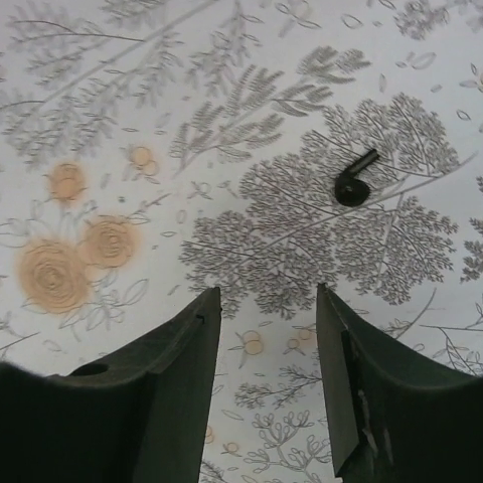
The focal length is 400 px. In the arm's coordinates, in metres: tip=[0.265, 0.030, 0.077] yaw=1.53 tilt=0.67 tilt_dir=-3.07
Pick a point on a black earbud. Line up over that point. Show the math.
Black earbud: at (350, 190)
Going straight down, the gripper lands at: (280, 257)
Gap right in the image ~ 0.035 m
Gap up in the image ~ 0.036 m
Image right, in the arm's axes = (cos(yaw), sin(yaw)) = (cos(1.53), sin(1.53)) = (0.041, 0.999)
Image up, in the arm's axes = (-sin(yaw), cos(yaw)) = (-0.999, 0.041)
Move = gap right * image right + gap up * image up = 0.035 * (0.041, 0.999) + 0.036 * (-0.999, 0.041) = (-0.035, 0.036) m
Target = tip + move = (0.265, 0.030) + (-0.035, 0.036) = (0.230, 0.066) m
Distance to move = sqrt((-0.035)**2 + 0.036**2) = 0.050 m
Lined up to begin with (within 0.02 m)? 0.050 >= 0.02, so no
